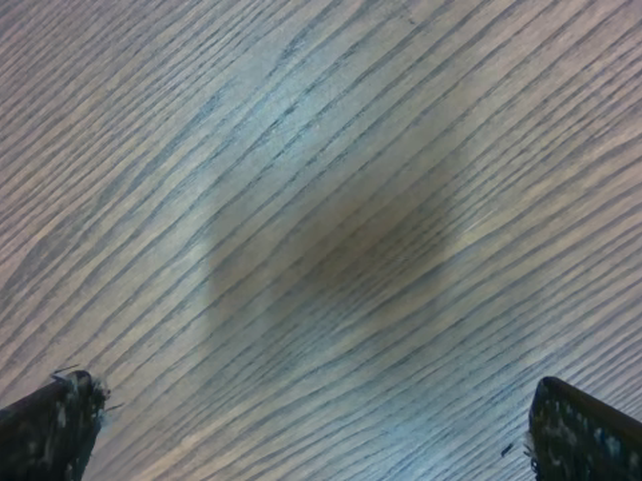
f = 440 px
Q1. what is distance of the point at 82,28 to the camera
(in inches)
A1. 7.5 in

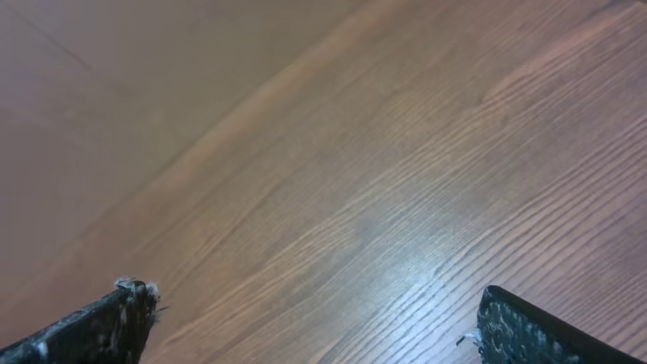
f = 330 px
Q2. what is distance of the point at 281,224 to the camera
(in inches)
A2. 22.6 in

